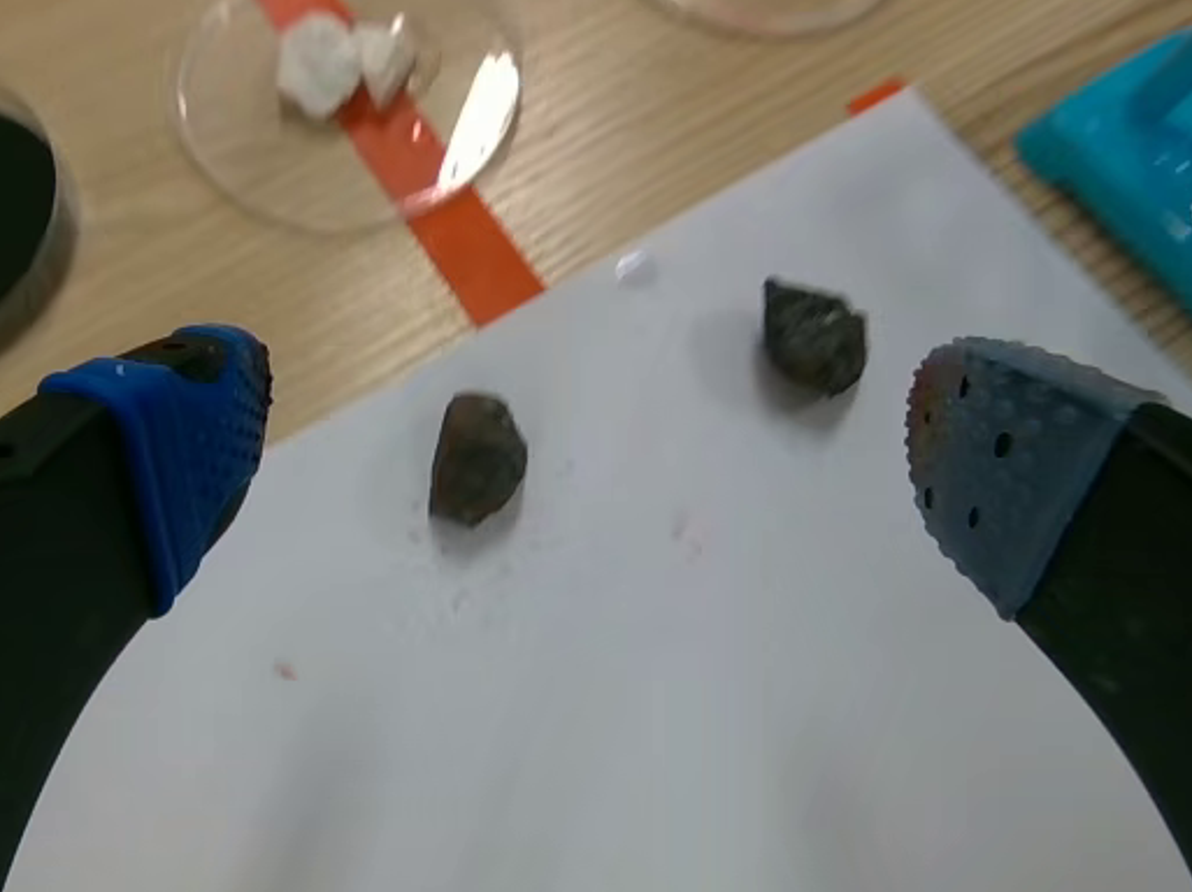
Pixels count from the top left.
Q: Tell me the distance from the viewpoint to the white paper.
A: Somewhere near 18.6 centimetres.
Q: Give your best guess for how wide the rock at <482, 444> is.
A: I'd say 1.9 centimetres.
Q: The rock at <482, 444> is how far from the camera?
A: 18.4 centimetres.
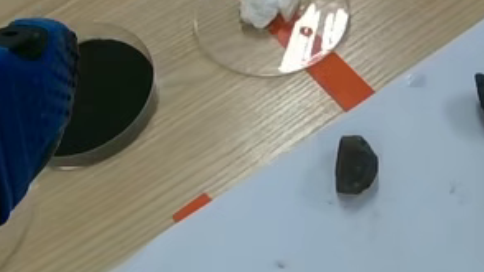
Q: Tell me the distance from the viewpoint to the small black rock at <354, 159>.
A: Somewhere near 29.6 centimetres.
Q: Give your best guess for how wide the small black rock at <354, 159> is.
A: I'd say 1.9 centimetres.
